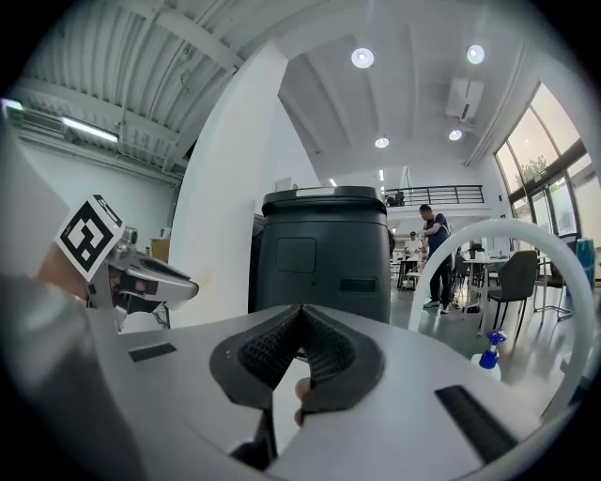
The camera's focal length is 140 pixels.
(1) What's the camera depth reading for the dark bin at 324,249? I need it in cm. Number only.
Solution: 48.6
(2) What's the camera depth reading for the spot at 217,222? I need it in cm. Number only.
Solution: 40.4
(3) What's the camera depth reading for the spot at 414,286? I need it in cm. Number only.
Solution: 294.5
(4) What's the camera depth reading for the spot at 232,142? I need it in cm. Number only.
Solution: 43.4
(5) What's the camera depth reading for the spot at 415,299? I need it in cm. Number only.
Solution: 16.5
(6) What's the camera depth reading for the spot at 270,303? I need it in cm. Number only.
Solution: 52.2
